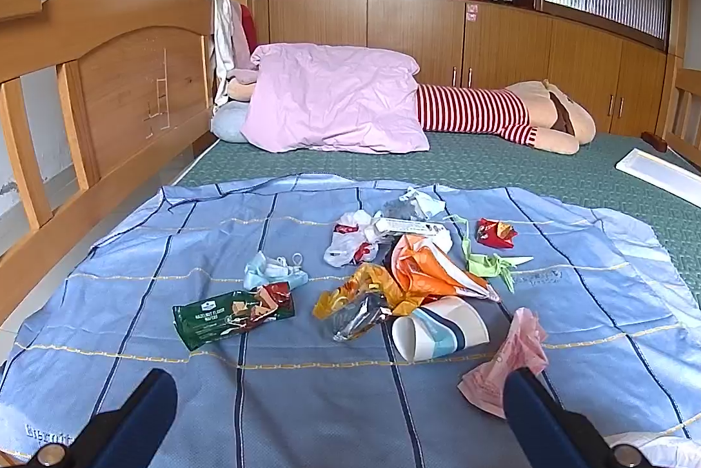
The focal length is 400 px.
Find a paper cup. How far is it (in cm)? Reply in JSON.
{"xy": [438, 338], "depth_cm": 39.6}
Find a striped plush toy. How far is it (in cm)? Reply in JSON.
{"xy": [503, 114], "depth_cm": 114.3}
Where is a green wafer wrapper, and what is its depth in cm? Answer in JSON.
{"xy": [232, 321], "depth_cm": 43.6}
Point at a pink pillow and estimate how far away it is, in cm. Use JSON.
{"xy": [335, 104], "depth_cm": 100.9}
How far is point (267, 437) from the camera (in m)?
0.34
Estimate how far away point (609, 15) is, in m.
1.20
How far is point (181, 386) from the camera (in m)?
0.38
